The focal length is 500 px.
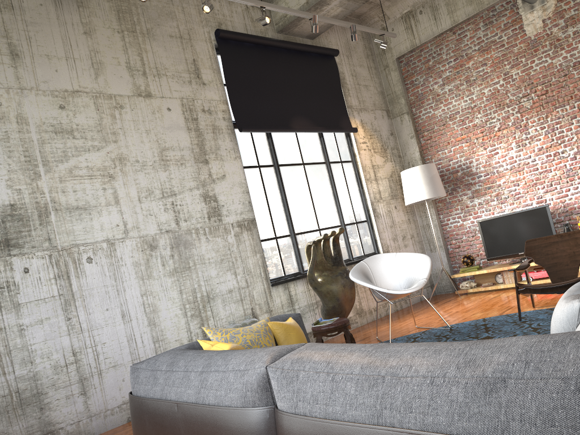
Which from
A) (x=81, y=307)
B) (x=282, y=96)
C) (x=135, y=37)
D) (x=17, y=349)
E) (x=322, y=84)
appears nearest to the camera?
(x=17, y=349)

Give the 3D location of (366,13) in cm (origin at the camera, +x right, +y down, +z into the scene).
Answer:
(139, -400, 911)

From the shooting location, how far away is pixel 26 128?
16.4 feet

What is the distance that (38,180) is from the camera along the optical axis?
16.3ft

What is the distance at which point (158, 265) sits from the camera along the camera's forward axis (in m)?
5.65

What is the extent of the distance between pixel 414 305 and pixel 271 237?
3.06m

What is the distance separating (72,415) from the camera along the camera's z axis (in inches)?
187

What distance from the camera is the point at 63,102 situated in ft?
17.4

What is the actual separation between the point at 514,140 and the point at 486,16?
202cm

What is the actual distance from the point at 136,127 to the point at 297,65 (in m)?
3.10

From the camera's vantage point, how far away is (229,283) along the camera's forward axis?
20.4 ft

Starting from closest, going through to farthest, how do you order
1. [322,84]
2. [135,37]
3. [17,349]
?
[17,349]
[135,37]
[322,84]

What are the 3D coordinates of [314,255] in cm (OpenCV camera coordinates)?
(31, 28, 641)

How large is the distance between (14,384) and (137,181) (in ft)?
7.84

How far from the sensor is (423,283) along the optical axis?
5.77 m

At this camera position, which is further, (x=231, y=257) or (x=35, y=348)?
(x=231, y=257)

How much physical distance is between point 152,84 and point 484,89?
5.28 meters

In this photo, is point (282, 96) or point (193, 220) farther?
point (282, 96)

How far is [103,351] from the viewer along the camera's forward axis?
5.06 metres

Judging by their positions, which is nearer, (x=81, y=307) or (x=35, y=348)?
(x=35, y=348)

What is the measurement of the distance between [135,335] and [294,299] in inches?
91.3

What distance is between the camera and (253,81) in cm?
717

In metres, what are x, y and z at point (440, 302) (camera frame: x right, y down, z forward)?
(2.42, 1.11, 8.09)
